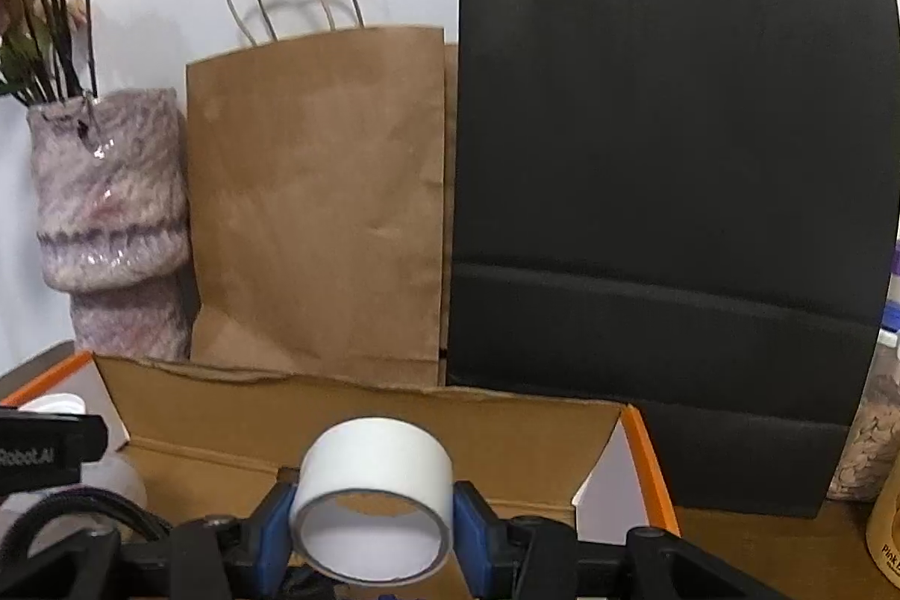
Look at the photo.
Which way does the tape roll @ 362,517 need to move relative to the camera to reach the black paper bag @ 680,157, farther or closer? farther
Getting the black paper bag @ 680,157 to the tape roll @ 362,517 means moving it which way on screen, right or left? left
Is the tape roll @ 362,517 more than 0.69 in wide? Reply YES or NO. YES
